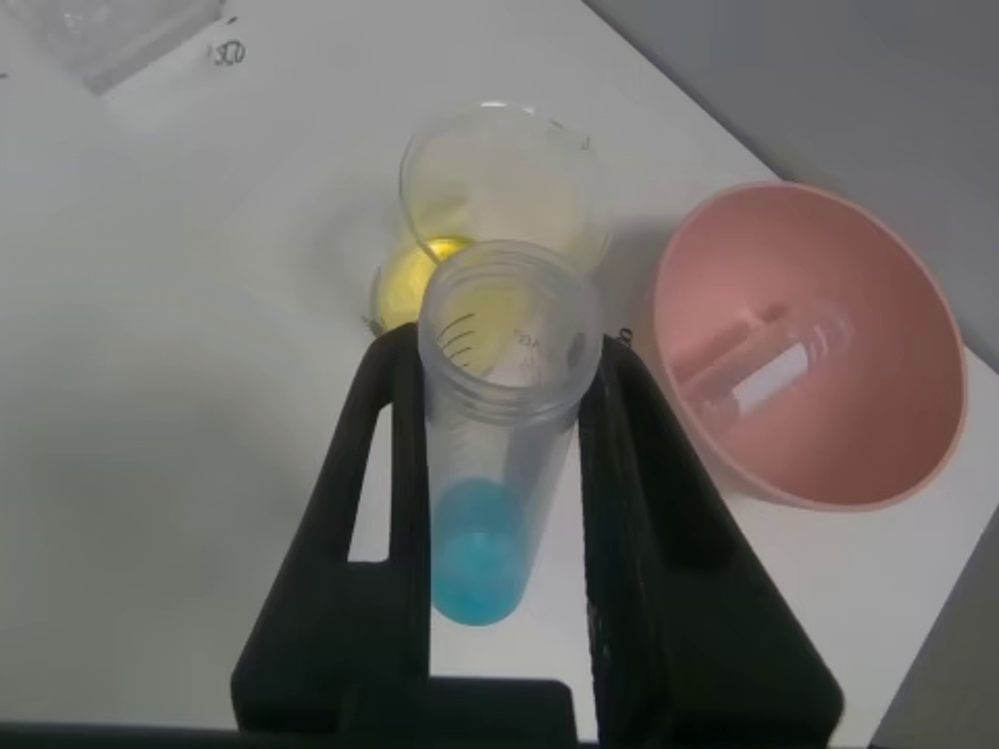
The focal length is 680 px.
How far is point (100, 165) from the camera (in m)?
0.327
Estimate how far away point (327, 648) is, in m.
0.071
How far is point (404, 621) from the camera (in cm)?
7.4
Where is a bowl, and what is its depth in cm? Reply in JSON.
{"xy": [777, 248], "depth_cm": 33.6}
